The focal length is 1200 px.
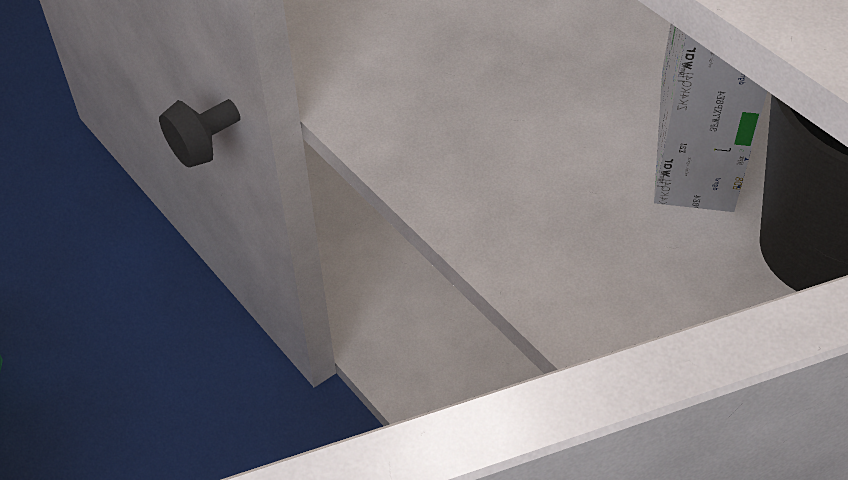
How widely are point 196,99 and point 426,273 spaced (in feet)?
0.588

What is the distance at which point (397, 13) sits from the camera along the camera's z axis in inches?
20.56

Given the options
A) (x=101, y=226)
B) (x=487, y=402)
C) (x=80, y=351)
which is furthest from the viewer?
(x=101, y=226)

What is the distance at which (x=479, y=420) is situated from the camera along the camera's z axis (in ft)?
0.629

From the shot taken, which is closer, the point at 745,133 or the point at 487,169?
the point at 745,133

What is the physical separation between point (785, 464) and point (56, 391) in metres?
0.473

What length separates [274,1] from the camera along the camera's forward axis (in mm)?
429

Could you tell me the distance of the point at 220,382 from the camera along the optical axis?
623 mm

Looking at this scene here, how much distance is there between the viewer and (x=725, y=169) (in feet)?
1.408

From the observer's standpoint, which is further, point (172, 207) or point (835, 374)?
point (172, 207)

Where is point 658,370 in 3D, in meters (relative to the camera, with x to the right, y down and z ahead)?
(0.038, 0.021, 0.197)

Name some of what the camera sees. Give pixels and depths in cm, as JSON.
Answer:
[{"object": "box", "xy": [703, 127], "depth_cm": 41.5}]

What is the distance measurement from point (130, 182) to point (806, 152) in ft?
1.483

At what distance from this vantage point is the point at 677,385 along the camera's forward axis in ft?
0.640

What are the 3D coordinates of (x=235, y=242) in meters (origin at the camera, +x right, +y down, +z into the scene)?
(-0.094, 0.001, 0.596)

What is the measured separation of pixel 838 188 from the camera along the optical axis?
0.368 m

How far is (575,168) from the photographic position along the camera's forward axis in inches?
18.20

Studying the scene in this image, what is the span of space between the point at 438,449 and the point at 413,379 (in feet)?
1.387
